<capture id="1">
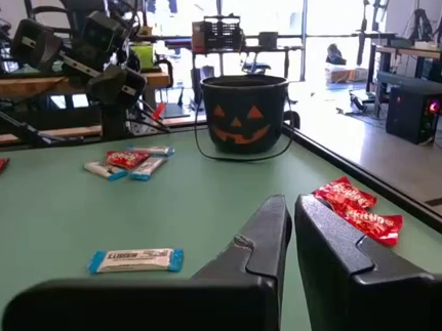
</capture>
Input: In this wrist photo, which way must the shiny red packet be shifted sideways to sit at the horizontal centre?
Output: right
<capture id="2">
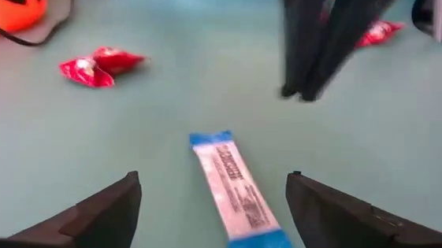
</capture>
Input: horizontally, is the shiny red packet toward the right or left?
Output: left
